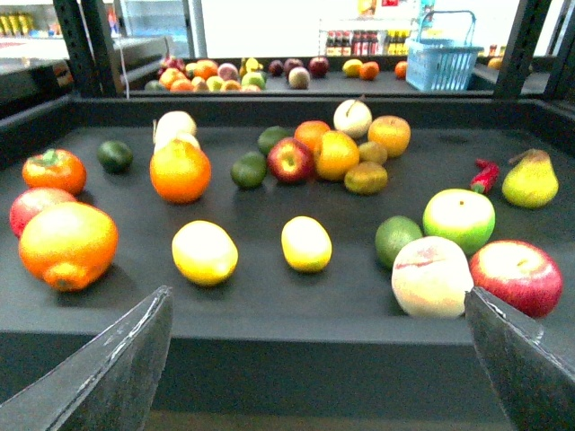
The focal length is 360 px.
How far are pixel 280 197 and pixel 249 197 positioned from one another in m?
0.05

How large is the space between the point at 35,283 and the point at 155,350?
0.41 m

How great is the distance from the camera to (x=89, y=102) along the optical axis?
0.88 metres

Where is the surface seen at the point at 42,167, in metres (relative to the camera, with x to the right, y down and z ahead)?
(-0.394, -0.085, 0.570)

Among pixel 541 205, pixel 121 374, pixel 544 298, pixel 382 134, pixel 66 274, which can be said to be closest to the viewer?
pixel 121 374

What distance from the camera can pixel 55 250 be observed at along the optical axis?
0.36 m

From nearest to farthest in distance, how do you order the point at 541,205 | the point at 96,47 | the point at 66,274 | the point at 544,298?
the point at 544,298 < the point at 66,274 < the point at 541,205 < the point at 96,47

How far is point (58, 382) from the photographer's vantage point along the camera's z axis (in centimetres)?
6.4

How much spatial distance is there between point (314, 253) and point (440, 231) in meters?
0.16

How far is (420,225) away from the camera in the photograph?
525 mm

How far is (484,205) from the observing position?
1.469ft

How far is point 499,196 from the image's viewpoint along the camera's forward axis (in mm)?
604

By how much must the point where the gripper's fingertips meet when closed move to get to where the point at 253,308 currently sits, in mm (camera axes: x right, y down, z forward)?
(-44, 72, 280)

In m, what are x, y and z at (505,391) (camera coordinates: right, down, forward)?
(0.052, 0.041, 0.084)

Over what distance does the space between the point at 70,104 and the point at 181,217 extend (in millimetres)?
572

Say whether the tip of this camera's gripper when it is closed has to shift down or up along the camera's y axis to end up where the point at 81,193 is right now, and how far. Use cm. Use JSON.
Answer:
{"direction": "up", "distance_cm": 6.9}

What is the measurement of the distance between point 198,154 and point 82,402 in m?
0.56

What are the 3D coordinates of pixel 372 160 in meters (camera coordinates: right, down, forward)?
(0.162, -0.114, 0.685)

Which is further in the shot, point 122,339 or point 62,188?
point 62,188

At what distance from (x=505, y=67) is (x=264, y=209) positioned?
75.9 centimetres

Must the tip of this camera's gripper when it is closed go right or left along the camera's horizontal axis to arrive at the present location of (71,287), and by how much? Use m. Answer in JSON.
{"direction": "left", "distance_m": 0.238}

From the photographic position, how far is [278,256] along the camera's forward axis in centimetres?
46.1

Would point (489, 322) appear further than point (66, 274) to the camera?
No

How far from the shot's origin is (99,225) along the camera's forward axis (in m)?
0.40

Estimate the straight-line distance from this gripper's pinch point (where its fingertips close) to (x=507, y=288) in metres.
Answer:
0.30

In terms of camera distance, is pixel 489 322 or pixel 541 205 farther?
pixel 541 205

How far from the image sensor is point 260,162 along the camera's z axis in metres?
0.65
